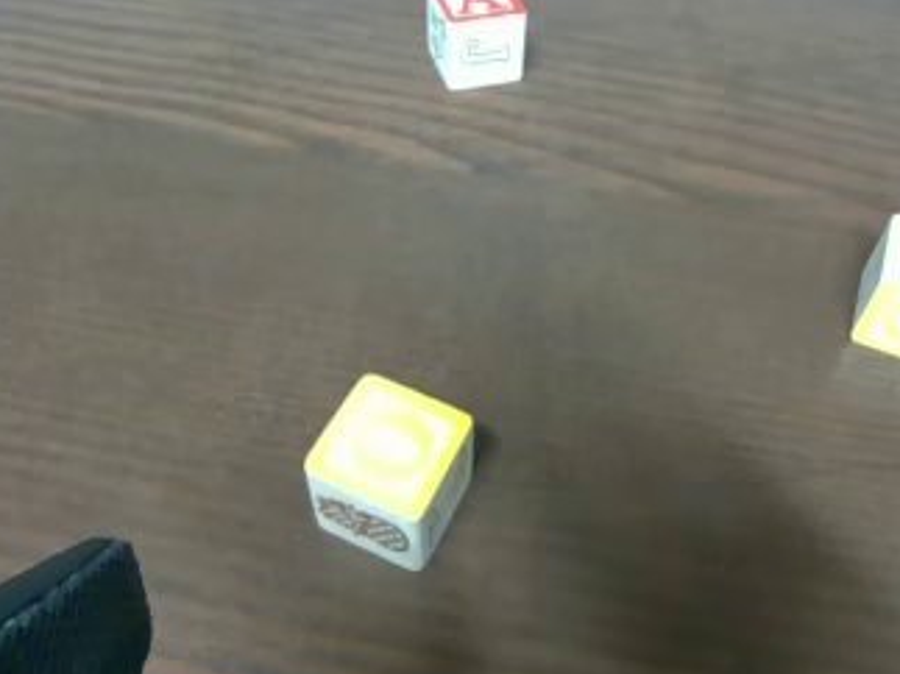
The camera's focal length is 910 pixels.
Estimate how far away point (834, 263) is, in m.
0.302
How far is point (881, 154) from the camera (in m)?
0.342
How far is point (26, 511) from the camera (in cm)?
22.2
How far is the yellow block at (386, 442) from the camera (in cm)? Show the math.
True span: about 2.9 cm
Opposite edges: (334, 416), (444, 471)
Span in the image = sqrt((444 - 334)^2 + (471 - 416)^2) = 123 px
Depth = focal length * true span / span in the image = 910 * 2.9 / 123 = 21.5 cm
